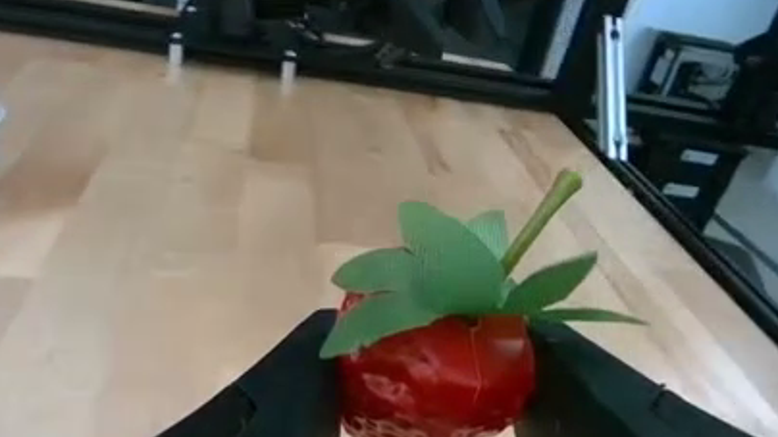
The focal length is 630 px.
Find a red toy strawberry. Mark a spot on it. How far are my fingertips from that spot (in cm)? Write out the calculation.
Where the fingertips would meet: pixel (429, 341), depth ≈ 11.0 cm
Red toy strawberry: pixel (428, 343), depth ≈ 8.5 cm
Ahead = object depth - fingertip depth = 8.5 - 11.0 = -2.5 cm
Right of the fingertips ≈ -0.2 cm
Down from the fingertips ≈ -0.4 cm
Straight-line distance = √(ahead² + right² + down²) = √((-2.5)² + (-0.2)² + (-0.4)²) = 2.5 cm
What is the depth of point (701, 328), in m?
0.38
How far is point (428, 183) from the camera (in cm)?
47.2
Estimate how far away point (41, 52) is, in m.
0.54
